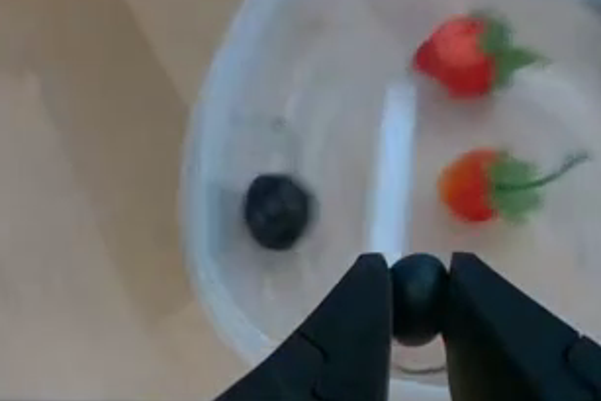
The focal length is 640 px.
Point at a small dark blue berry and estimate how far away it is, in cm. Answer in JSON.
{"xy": [273, 208], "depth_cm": 21.0}
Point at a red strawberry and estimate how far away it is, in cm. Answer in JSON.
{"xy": [468, 57], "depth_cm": 23.9}
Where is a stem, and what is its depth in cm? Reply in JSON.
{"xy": [578, 157], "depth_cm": 24.5}
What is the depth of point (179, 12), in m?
0.28
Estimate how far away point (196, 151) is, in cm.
24.2
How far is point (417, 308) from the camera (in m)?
0.10
